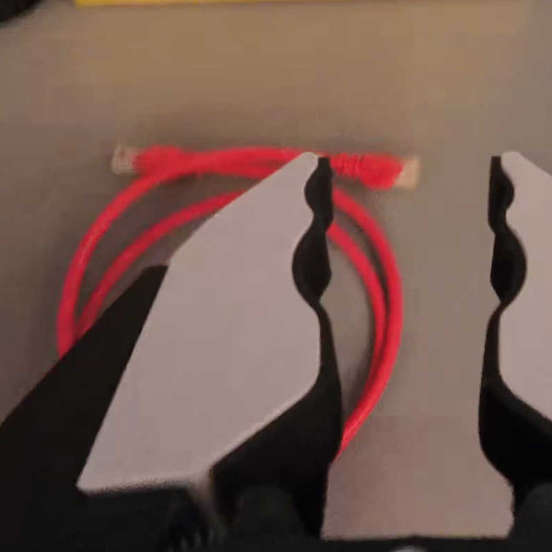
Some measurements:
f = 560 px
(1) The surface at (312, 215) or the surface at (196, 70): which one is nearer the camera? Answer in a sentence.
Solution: That's the surface at (312, 215).
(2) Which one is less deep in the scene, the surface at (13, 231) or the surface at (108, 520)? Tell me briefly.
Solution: The surface at (108, 520), it seems.
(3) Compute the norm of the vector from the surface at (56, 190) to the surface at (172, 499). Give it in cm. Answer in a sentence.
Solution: I'd say 24.2 cm.
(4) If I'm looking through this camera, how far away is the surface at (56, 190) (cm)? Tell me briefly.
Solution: 28.6 cm from the camera.
